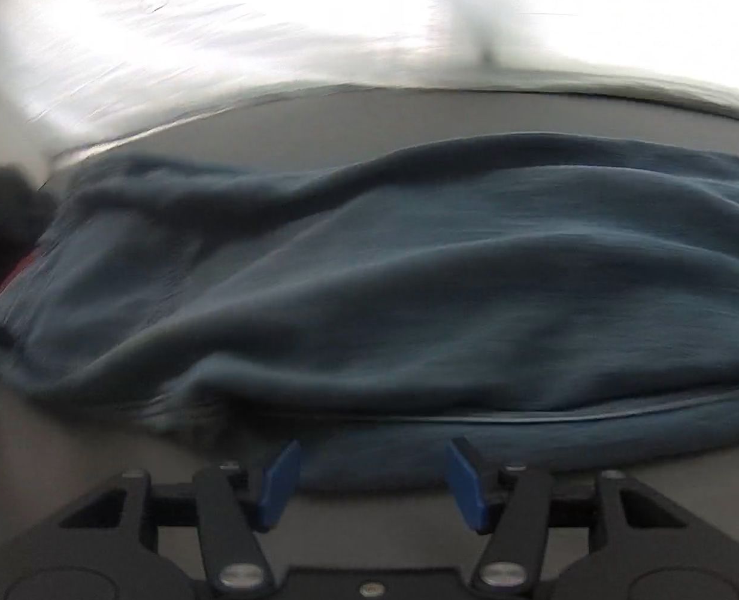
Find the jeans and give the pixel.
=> (427, 281)
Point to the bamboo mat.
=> not in frame
